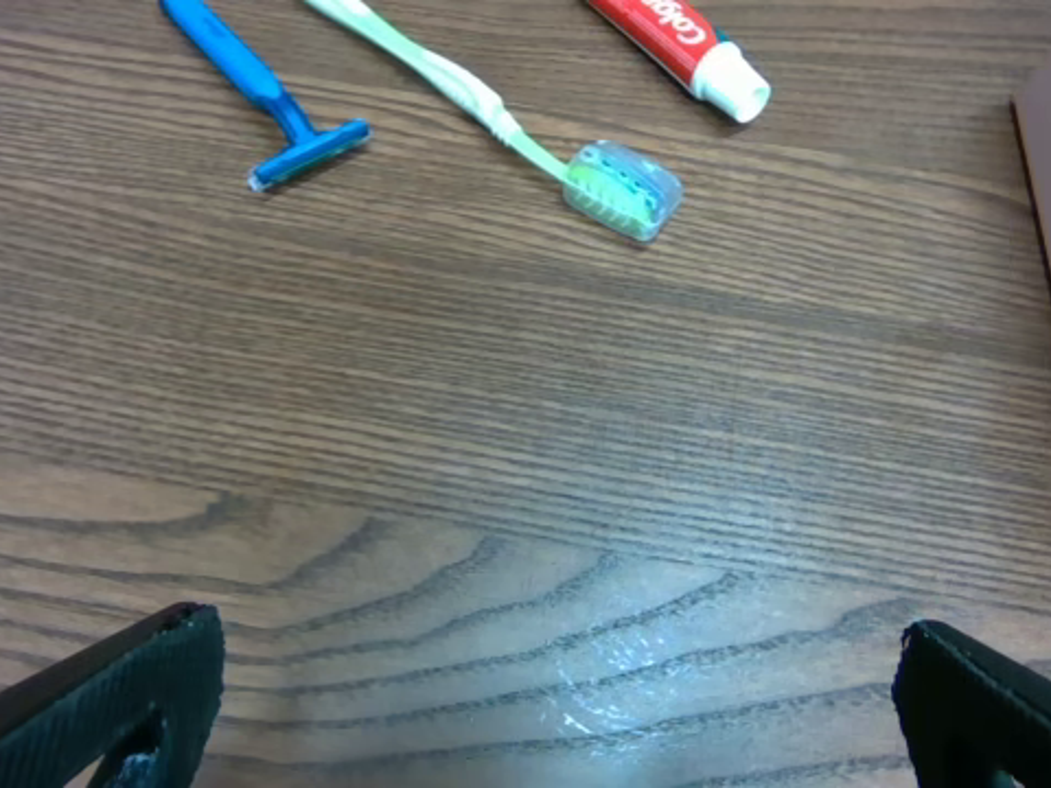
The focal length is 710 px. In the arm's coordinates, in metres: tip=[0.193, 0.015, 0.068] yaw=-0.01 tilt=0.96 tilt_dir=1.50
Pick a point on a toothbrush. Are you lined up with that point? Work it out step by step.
Toothbrush: at (620, 187)
Spot straight below the gripper: (517, 706)
Gap right in the image: about 0.026 m
Gap up in the image: about 0.153 m
Image right, in the arm's axes = (cos(yaw), sin(yaw)) = (cos(-0.01), sin(-0.01)) = (1.000, -0.010)
Image up, in the arm's axes = (-sin(yaw), cos(yaw)) = (0.010, 1.000)
Move = gap right * image right + gap up * image up = 0.026 * (1.000, -0.010) + 0.153 * (0.010, 1.000) = (0.028, 0.153) m
Target = tip + move = (0.193, 0.015) + (0.028, 0.153) = (0.221, 0.168) m
Length of the move = sqrt(0.028^2 + 0.153^2) = 0.156 m
Lined up (within 0.02 m)? 0.156 >= 0.02, so no
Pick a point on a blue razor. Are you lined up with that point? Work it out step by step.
Blue razor: at (314, 145)
Spot straight below the gripper: (517, 706)
Gap right in the image: about -0.073 m
Gap up in the image: about 0.164 m
Image right, in the arm's axes = (cos(yaw), sin(yaw)) = (cos(-0.01), sin(-0.01)) = (1.000, -0.010)
Image up, in the arm's axes = (-sin(yaw), cos(yaw)) = (0.010, 1.000)
Move = gap right * image right + gap up * image up = -0.073 * (1.000, -0.010) + 0.164 * (0.010, 1.000) = (-0.071, 0.165) m
Target = tip + move = (0.193, 0.015) + (-0.071, 0.165) = (0.122, 0.180) m
Length of the move = sqrt((-0.071)^2 + 0.165^2) = 0.180 m
Lined up (within 0.02 m)? 0.180 >= 0.02, so no
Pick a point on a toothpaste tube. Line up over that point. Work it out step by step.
Toothpaste tube: at (708, 68)
Spot straight below the gripper: (517, 706)
Gap right in the image: about 0.060 m
Gap up in the image: about 0.213 m
Image right, in the arm's axes = (cos(yaw), sin(yaw)) = (cos(-0.01), sin(-0.01)) = (1.000, -0.010)
Image up, in the arm's axes = (-sin(yaw), cos(yaw)) = (0.010, 1.000)
Move = gap right * image right + gap up * image up = 0.060 * (1.000, -0.010) + 0.213 * (0.010, 1.000) = (0.062, 0.212) m
Target = tip + move = (0.193, 0.015) + (0.062, 0.212) = (0.255, 0.227) m
Length of the move = sqrt(0.062^2 + 0.212^2) = 0.221 m
Lined up before moving (within 0.02 m)? 0.221 >= 0.02, so no
